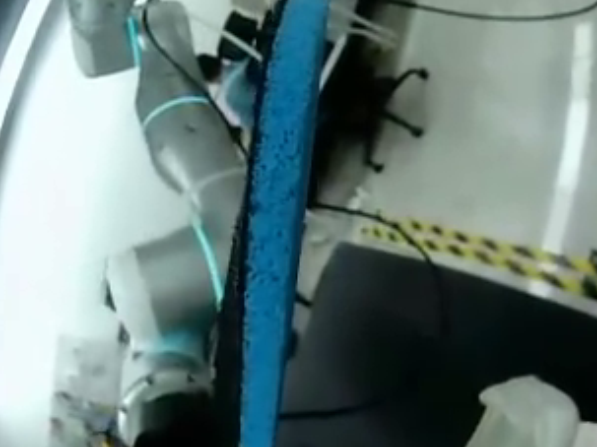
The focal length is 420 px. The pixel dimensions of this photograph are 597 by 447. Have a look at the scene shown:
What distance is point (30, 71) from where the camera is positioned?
2574mm

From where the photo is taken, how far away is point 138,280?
357 millimetres

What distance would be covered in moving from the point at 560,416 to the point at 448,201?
5.375 feet

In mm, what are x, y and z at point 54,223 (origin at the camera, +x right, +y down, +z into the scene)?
(-1782, -84, 2711)

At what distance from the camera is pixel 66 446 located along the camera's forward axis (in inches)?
110.99

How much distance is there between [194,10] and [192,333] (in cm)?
317.1

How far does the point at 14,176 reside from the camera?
2603 millimetres

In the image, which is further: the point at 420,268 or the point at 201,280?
the point at 420,268

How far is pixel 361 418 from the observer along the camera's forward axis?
1.928 ft

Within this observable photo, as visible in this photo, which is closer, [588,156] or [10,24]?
[588,156]

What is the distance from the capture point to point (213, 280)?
372mm

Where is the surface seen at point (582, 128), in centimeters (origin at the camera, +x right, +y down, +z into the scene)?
(96.6, -38.8, 117.2)

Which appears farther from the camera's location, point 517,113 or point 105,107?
point 105,107

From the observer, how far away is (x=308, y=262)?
3.13 metres

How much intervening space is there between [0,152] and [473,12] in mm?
3241

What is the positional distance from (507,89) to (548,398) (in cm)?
168.9

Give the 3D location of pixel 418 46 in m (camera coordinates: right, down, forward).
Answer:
(0.766, -1.163, 2.423)

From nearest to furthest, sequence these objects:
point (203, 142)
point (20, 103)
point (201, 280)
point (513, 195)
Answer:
1. point (201, 280)
2. point (203, 142)
3. point (513, 195)
4. point (20, 103)

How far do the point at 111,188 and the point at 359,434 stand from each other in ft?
8.99

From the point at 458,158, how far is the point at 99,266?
2488mm

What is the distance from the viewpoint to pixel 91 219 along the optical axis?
2.79 meters

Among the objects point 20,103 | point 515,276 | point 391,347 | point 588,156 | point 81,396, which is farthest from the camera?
point 81,396

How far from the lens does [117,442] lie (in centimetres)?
291.9
